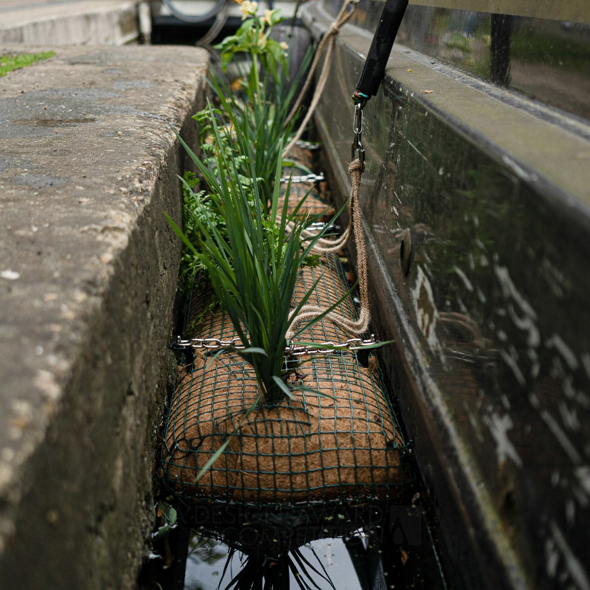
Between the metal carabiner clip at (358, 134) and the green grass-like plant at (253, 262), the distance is 32.5 cm.
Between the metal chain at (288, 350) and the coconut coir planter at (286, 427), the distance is 11.4 cm.
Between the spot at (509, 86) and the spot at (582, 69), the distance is 16.3 cm.
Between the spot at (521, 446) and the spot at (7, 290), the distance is 54.5 cm.
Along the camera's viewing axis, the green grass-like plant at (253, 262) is 121.9 cm out.
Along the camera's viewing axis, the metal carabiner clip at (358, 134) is 142.2 cm out.
